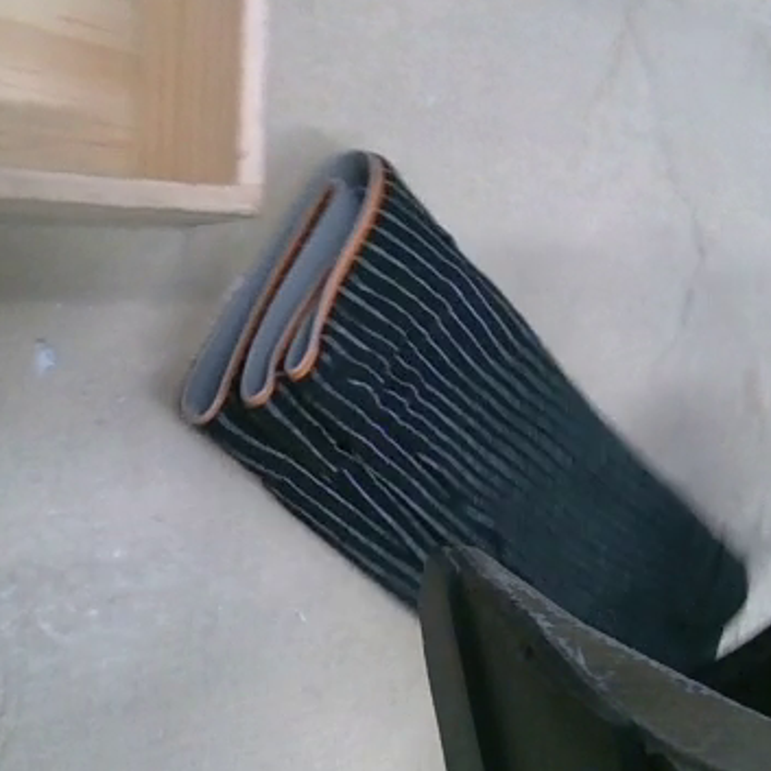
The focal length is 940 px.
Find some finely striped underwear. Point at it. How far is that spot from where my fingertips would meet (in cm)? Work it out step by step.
Where the fingertips would meet: pixel (213, 568), depth ~ 14.8 cm
Finely striped underwear: pixel (381, 389), depth ~ 24.0 cm
Ahead = object depth - fingertip depth = 24.0 - 14.8 = 9.2 cm
Right of the fingertips ~ 3.8 cm
Down from the fingertips ~ -3.0 cm
Distance = sqrt(ahead**2 + right**2 + down**2) = sqrt(9.2**2 + 3.8**2 + (-3.0)**2) = 10.4 cm
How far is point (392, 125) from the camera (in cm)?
26.8
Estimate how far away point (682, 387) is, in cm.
36.7
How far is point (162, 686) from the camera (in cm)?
25.1
